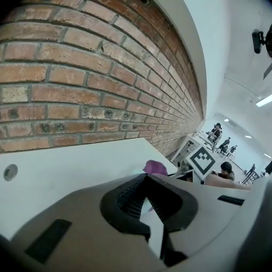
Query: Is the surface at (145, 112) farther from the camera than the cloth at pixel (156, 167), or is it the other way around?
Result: the surface at (145, 112)
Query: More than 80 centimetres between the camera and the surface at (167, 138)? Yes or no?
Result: yes
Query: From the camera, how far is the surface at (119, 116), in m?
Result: 0.382 metres
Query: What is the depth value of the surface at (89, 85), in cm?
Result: 23.0 centimetres
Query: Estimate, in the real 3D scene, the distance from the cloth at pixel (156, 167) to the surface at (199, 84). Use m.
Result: 0.984 metres
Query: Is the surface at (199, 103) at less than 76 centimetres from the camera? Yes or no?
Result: no
